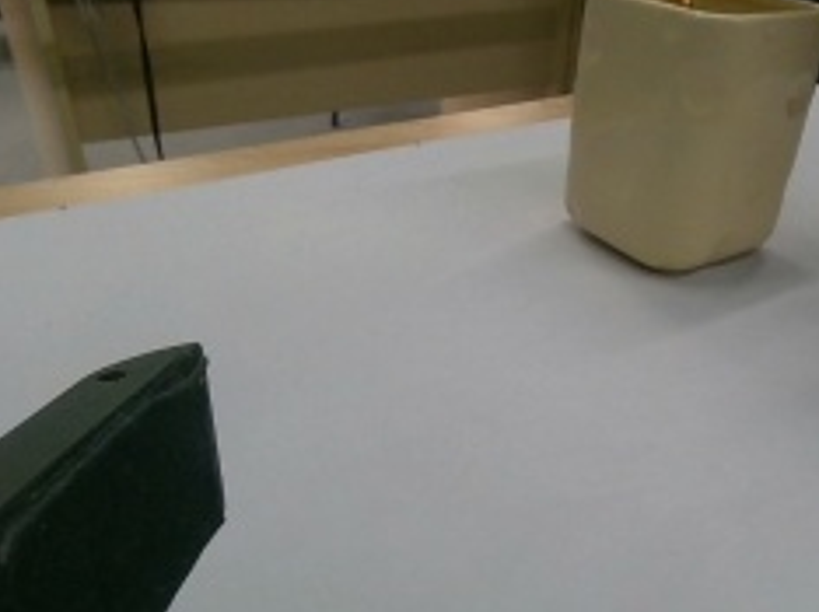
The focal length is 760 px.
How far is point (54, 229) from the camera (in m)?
0.346
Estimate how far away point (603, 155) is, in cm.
33.5
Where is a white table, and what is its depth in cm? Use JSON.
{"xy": [474, 470], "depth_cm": 23.4}
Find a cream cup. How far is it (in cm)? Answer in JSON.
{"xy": [694, 117], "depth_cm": 29.8}
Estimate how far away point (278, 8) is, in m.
1.491
